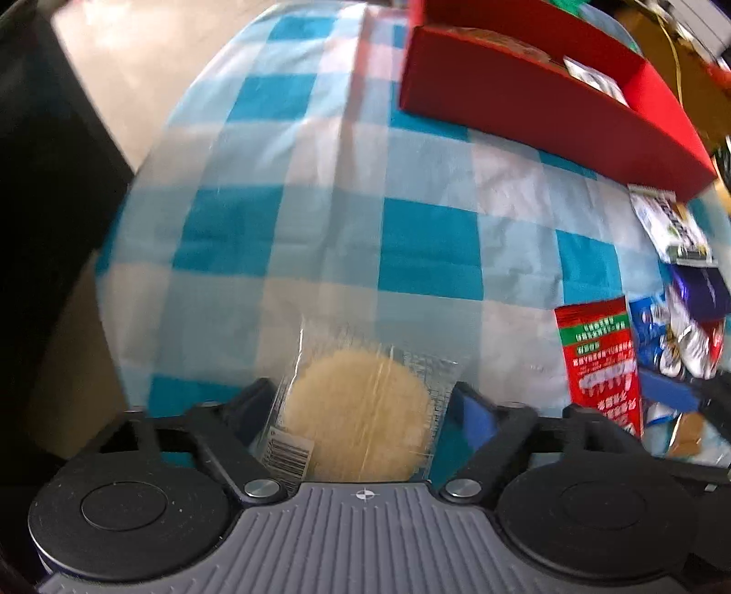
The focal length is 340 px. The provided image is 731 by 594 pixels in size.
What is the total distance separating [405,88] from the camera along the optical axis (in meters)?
0.181

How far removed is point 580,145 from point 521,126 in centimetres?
5.1

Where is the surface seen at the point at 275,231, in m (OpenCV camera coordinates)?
(-0.046, -0.040, 0.170)

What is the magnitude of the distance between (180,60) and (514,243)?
0.825 metres

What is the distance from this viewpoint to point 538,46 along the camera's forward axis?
0.245m

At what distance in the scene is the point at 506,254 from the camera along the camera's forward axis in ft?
0.593

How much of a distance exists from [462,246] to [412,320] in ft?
0.168

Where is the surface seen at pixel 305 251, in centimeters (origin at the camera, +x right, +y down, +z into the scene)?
(-3.0, -2.9, 16.8)

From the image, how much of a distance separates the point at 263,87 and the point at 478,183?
165mm

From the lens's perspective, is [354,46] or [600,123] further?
[354,46]

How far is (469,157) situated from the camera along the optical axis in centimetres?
19.7

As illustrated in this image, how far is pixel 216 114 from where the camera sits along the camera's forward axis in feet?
0.626

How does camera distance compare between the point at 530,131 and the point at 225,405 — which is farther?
the point at 530,131

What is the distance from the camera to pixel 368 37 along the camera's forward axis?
8.85 inches

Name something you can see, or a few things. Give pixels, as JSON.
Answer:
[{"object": "clear-wrapped round rice cracker", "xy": [357, 416]}]

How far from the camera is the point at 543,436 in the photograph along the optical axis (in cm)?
8.6

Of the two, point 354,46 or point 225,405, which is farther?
point 354,46

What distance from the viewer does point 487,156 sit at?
0.653 feet
